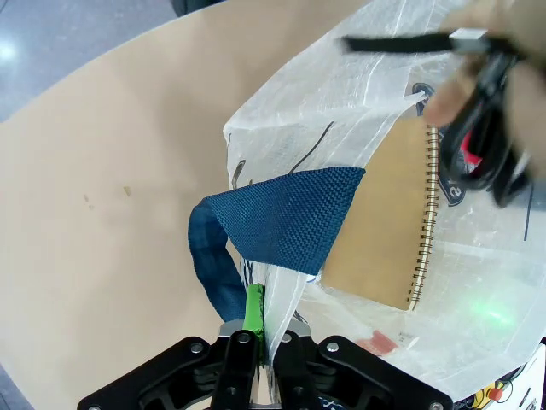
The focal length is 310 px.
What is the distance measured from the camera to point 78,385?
336 millimetres

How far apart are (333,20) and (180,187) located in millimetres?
340

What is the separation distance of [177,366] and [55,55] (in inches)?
56.87

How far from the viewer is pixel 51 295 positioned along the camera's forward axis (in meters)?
0.34

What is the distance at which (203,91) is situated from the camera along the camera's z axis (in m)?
0.38

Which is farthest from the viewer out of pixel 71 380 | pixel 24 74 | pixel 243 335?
pixel 24 74

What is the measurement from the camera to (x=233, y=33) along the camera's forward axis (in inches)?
15.17

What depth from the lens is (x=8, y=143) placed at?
1.059 feet

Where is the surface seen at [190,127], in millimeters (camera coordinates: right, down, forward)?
(-97, -107, 379)

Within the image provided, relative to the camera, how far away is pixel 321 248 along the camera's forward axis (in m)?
0.12

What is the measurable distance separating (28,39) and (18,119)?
1.15m

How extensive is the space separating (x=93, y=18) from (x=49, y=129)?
1103 mm

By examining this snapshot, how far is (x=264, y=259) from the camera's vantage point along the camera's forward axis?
0.432 ft

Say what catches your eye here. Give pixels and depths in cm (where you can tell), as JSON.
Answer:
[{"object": "brown spiral notebook", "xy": [384, 222]}, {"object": "navy strap", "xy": [286, 218], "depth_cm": 12.5}]

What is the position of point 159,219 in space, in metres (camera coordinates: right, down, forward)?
(-0.135, 0.010, 0.375)

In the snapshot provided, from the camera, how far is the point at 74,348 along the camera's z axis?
0.34m

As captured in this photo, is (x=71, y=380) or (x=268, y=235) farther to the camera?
(x=71, y=380)

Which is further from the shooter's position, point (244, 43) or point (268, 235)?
point (244, 43)
